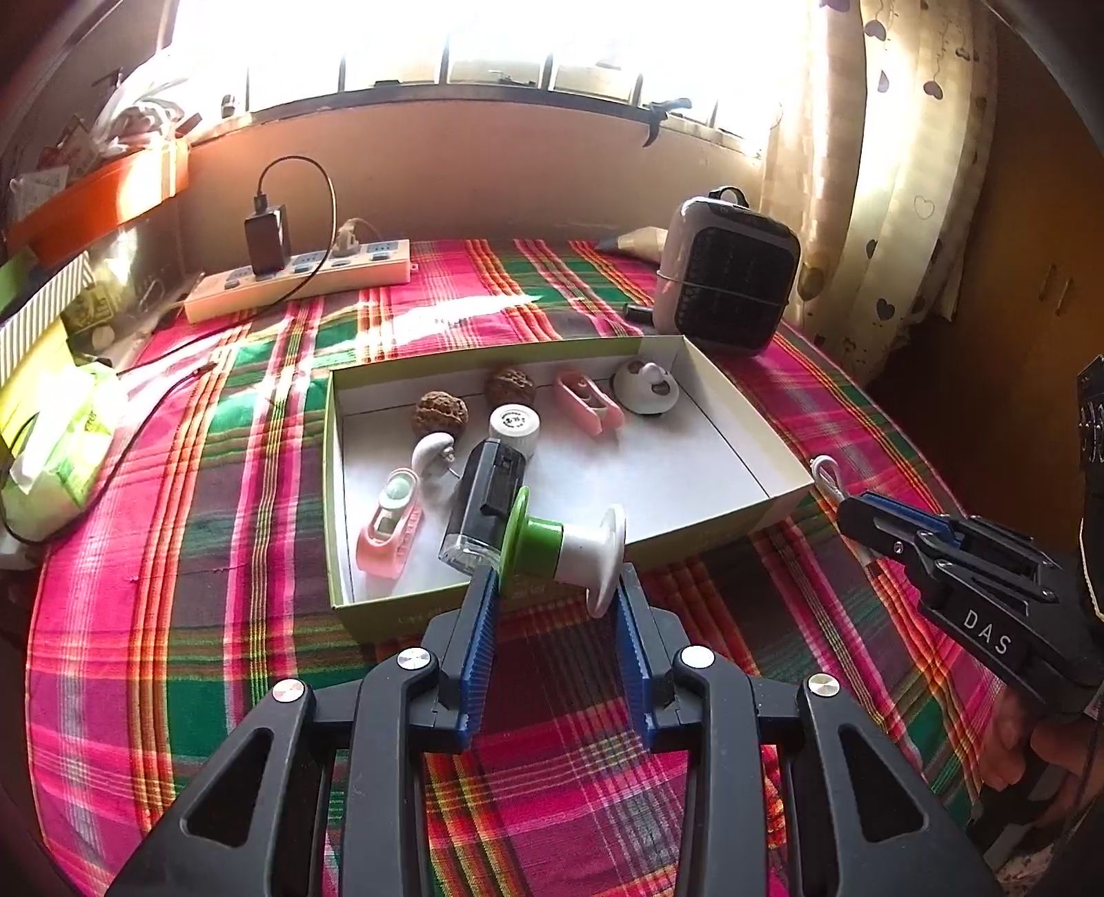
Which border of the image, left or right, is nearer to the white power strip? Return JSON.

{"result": "left"}

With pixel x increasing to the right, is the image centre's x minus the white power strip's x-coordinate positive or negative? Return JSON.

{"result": "positive"}

